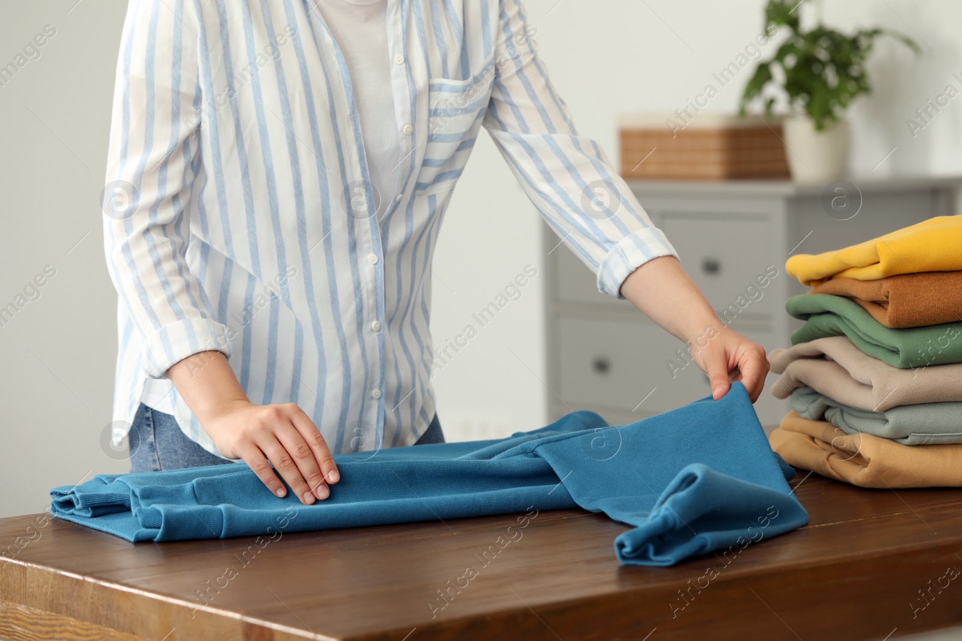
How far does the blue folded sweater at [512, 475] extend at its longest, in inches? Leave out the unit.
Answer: 26.4
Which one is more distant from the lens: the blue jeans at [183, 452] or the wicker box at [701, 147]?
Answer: wicker box
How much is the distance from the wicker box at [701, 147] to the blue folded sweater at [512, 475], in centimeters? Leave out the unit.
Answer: 154.1
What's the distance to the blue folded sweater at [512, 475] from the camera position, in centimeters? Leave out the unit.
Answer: 148.7
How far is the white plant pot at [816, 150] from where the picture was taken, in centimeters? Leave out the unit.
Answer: 287.0
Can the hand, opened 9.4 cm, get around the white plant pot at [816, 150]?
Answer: Nope
